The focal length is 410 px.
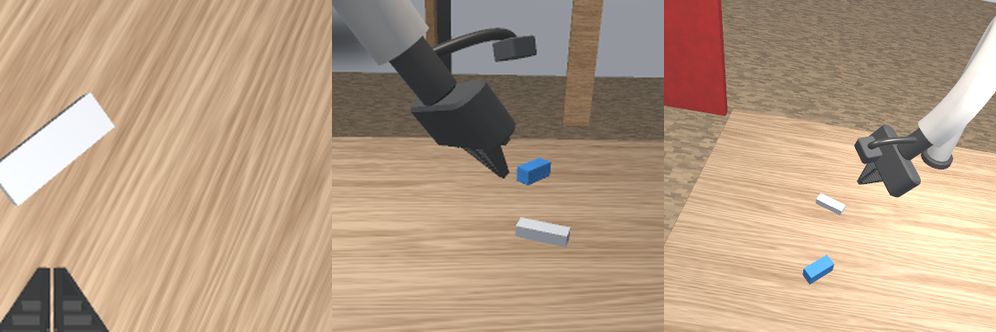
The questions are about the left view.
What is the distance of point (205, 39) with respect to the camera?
0.903 ft

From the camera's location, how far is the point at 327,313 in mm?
324

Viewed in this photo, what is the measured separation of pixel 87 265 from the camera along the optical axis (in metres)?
0.231

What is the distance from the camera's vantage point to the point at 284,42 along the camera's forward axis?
0.309 meters

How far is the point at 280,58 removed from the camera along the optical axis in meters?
0.307
